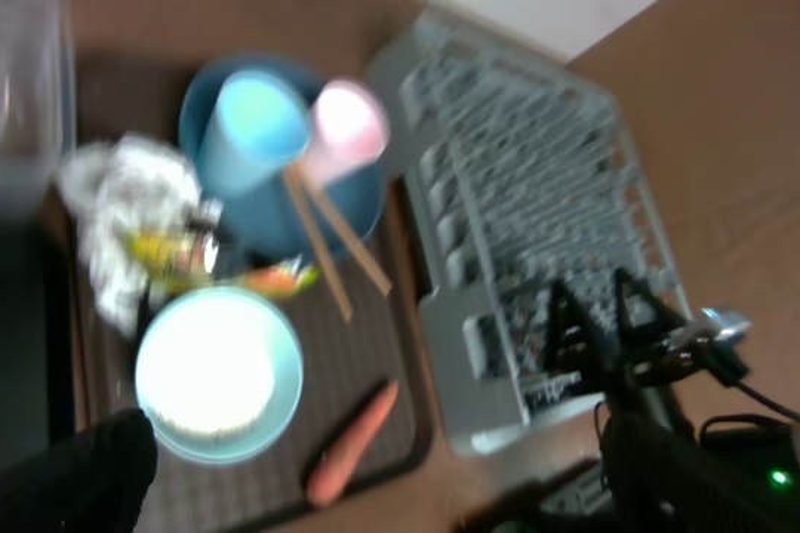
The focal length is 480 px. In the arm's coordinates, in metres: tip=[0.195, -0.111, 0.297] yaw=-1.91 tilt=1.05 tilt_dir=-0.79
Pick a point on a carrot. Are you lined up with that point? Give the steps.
Carrot: at (331, 475)
Going straight down, the gripper lands at: (95, 470)
Gap right in the picture ~ 0.167 m
Gap up in the picture ~ 0.002 m
Picture right, in the arm's axes = (cos(yaw), sin(yaw)) = (cos(-1.91), sin(-1.91)) = (-0.333, -0.943)
Picture up, in the arm's axes = (-sin(yaw), cos(yaw)) = (0.943, -0.333)
Move = gap right * picture right + gap up * picture up = 0.167 * (-0.333, -0.943) + 0.002 * (0.943, -0.333) = (-0.054, -0.158) m
New position = tip + move = (0.195, -0.111) + (-0.054, -0.158) = (0.141, -0.269) m
Length of the move = sqrt((-0.054)**2 + (-0.158)**2) = 0.167 m
Lined up (within 0.02 m)? 0.167 >= 0.02, so no
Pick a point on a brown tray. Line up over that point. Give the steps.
Brown tray: at (242, 496)
Going straight down, the gripper lands at: (95, 470)
Gap right in the picture ~ 0.104 m
Gap up in the picture ~ -0.014 m
Picture right, in the arm's axes = (cos(yaw), sin(yaw)) = (cos(-1.91), sin(-1.91)) = (-0.333, -0.943)
Picture up, in the arm's axes = (-sin(yaw), cos(yaw)) = (0.943, -0.333)
Move = gap right * picture right + gap up * picture up = 0.104 * (-0.333, -0.943) + (-0.014) * (0.943, -0.333) = (-0.048, -0.093) m
New position = tip + move = (0.195, -0.111) + (-0.048, -0.093) = (0.147, -0.204) m
Length of the move = sqrt((-0.048)**2 + (-0.093)**2) = 0.105 m
Lined up before the move (within 0.02 m)? 0.105 >= 0.02, so no
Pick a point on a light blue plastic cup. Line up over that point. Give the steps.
Light blue plastic cup: at (258, 126)
Going straight down, the gripper lands at: (95, 470)
Gap right in the picture ~ 0.052 m
Gap up in the picture ~ 0.270 m
Picture right, in the arm's axes = (cos(yaw), sin(yaw)) = (cos(-1.91), sin(-1.91)) = (-0.333, -0.943)
Picture up, in the arm's axes = (-sin(yaw), cos(yaw)) = (0.943, -0.333)
Move = gap right * picture right + gap up * picture up = 0.052 * (-0.333, -0.943) + 0.270 * (0.943, -0.333) = (0.237, -0.139) m
New position = tip + move = (0.195, -0.111) + (0.237, -0.139) = (0.432, -0.250) m
Length of the move = sqrt(0.237**2 + (-0.139)**2) = 0.275 m
Lined up before the move (within 0.02 m)? 0.275 >= 0.02, so no
